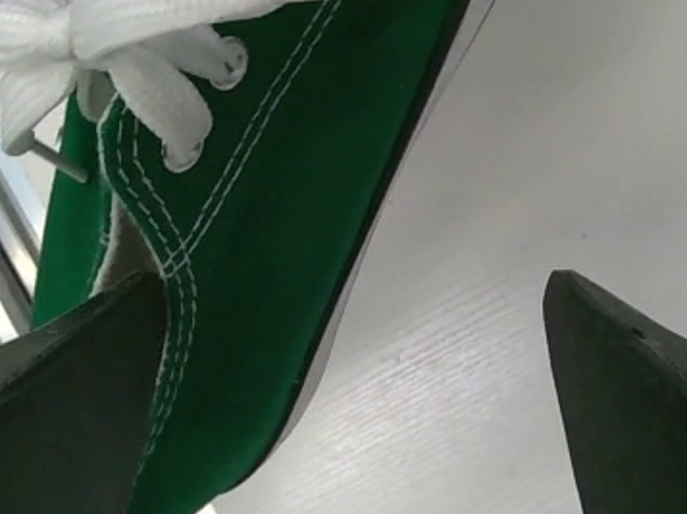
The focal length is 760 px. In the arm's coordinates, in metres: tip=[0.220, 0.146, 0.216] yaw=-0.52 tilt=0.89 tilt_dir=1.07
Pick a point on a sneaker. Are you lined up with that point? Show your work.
Sneaker: pixel (306, 81)
Where the gripper would land if lowered straight down: (368, 232)
Offset right in the picture ≈ -0.009 m
Offset up in the picture ≈ 0.040 m
Picture right, in the arm's axes = (cos(yaw), sin(yaw)) = (cos(-0.52), sin(-0.52)) = (0.868, -0.497)
Picture up, in the arm's axes = (-sin(yaw), cos(yaw)) = (0.497, 0.868)
Move = offset right * picture right + offset up * picture up = -0.009 * (0.868, -0.497) + 0.040 * (0.497, 0.868) = (0.012, 0.039) m
Goal = tip + move = (0.220, 0.146) + (0.012, 0.039) = (0.232, 0.185) m
Length of the move = sqrt(0.012^2 + 0.039^2) = 0.041 m
Lined up (within 0.02 m)? 0.041 >= 0.02, so no
